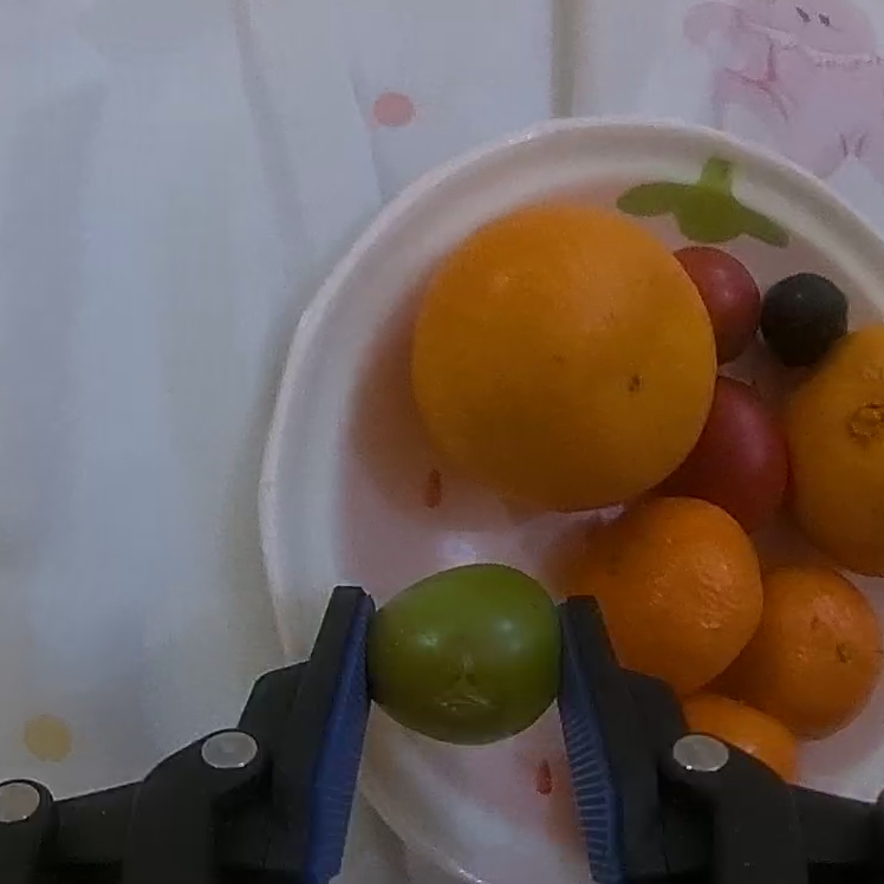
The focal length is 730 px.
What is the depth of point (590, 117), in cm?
16.8
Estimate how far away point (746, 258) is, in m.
0.185
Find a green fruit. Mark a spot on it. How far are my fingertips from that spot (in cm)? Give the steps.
Where the fingertips would meet: pixel (460, 620), depth ≈ 13.1 cm
Green fruit: pixel (463, 671), depth ≈ 10.6 cm
Forward = object depth - fingertip depth = 10.6 - 13.1 = -2.5 cm
Right of the fingertips ≈ 0.1 cm
Down from the fingertips ≈ 0.1 cm
Total distance = √(forward² + right² + down²) = √((-2.5)² + 0.1² + 0.1²) = 2.5 cm
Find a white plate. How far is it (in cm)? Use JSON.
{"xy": [327, 333], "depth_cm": 14.8}
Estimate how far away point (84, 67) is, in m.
0.155
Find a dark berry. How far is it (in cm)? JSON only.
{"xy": [806, 316], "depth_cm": 16.0}
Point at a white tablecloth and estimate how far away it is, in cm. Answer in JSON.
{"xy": [174, 144], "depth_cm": 16.0}
